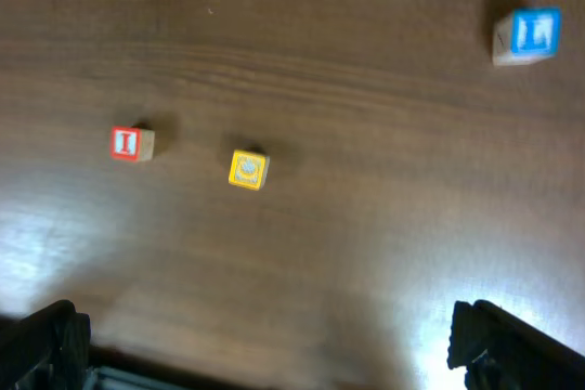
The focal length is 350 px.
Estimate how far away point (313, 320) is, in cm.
36.5
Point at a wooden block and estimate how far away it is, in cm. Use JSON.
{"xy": [132, 140], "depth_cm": 34.3}
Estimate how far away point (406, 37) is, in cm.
31.0
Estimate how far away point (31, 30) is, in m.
0.379
